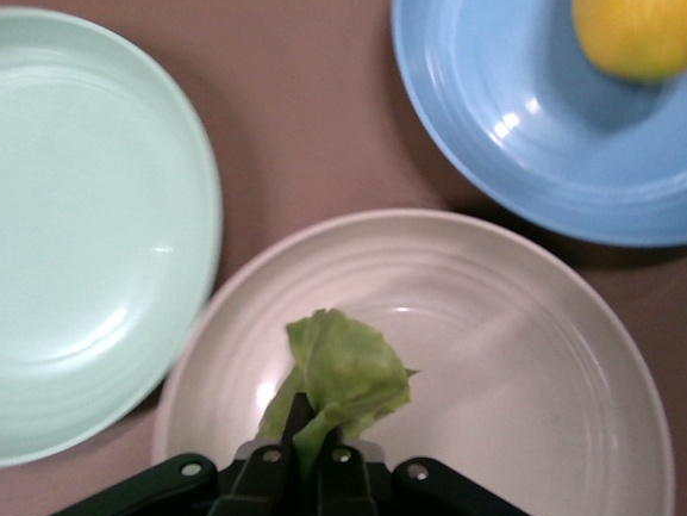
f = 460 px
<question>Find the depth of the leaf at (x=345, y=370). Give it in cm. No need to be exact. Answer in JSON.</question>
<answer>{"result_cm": 14}</answer>
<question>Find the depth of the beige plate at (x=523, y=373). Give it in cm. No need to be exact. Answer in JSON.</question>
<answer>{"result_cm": 19}</answer>
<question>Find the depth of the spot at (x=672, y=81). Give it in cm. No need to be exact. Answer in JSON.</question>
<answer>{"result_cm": 20}</answer>
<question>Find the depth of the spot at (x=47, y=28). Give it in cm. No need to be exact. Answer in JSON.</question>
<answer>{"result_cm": 21}</answer>
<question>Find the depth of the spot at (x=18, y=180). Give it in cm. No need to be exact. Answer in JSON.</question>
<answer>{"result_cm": 22}</answer>
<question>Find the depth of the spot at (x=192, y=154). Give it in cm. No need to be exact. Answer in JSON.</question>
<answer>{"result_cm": 21}</answer>
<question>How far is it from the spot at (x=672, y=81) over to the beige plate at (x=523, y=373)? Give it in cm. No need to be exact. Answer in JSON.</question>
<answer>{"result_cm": 14}</answer>
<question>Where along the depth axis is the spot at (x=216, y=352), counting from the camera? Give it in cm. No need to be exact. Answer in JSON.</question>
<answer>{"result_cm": 19}</answer>
